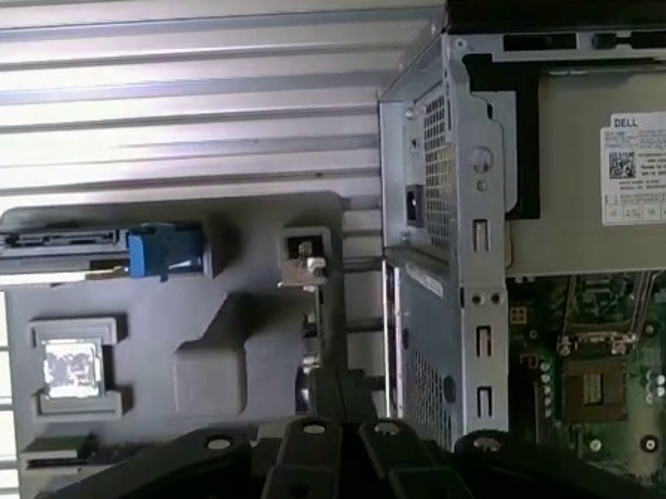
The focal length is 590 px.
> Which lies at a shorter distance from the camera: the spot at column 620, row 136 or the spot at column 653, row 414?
the spot at column 620, row 136
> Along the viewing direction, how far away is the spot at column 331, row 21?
about 369 mm
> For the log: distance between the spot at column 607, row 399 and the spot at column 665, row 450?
about 52 mm
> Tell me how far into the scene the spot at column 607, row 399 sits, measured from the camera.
about 388 mm
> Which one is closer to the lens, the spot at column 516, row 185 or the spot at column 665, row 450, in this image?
the spot at column 516, row 185
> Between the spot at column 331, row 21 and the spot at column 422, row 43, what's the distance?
about 145 mm
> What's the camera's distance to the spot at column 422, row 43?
about 243 mm
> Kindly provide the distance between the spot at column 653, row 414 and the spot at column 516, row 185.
about 260 mm
